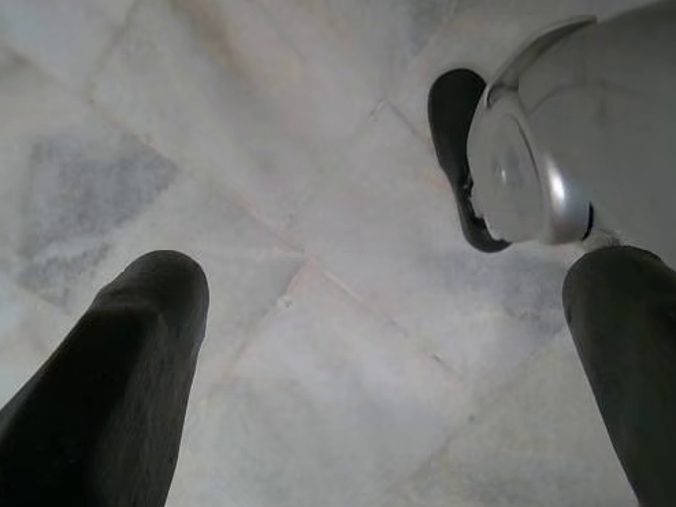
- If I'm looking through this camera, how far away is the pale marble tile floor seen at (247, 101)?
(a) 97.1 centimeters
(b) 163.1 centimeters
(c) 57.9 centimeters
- c
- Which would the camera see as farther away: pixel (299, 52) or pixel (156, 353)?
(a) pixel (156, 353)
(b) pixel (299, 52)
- b
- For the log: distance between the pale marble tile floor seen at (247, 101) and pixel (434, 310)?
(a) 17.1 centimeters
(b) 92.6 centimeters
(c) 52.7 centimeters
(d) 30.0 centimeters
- d
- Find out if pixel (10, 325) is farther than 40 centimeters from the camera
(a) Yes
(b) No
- a
